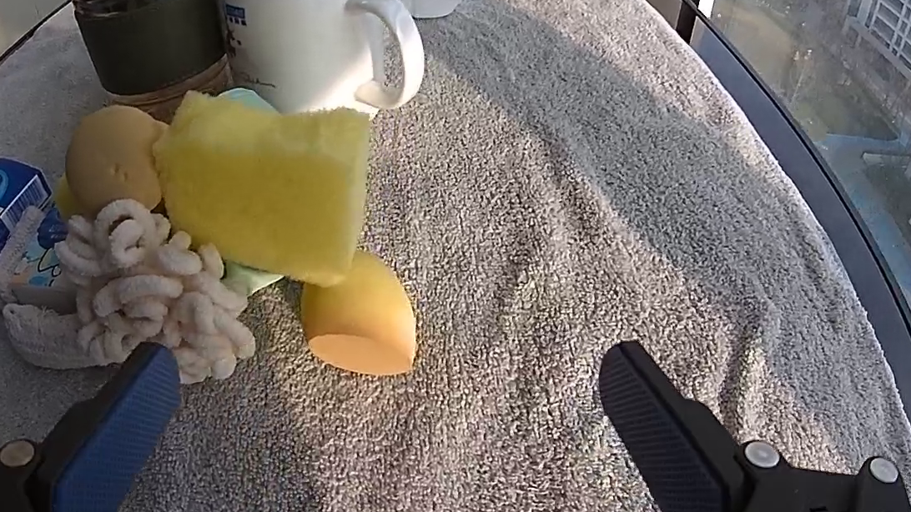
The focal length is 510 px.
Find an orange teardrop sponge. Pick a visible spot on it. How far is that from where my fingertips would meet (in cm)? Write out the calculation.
Where the fingertips would meet: pixel (391, 340), depth ≈ 12.9 cm
Orange teardrop sponge: pixel (359, 321), depth ≈ 16.1 cm
Ahead = object depth − fingertip depth = 16.1 − 12.9 = 3.2 cm
Right of the fingertips ≈ -1.0 cm
Down from the fingertips ≈ 0.3 cm
Straight-line distance = √(ahead² + right² + down²) = √(3.2² + (-1.0)² + 0.3²) = 3.4 cm
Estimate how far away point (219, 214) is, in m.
0.152
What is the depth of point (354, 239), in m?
0.156
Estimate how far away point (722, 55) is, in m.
0.373
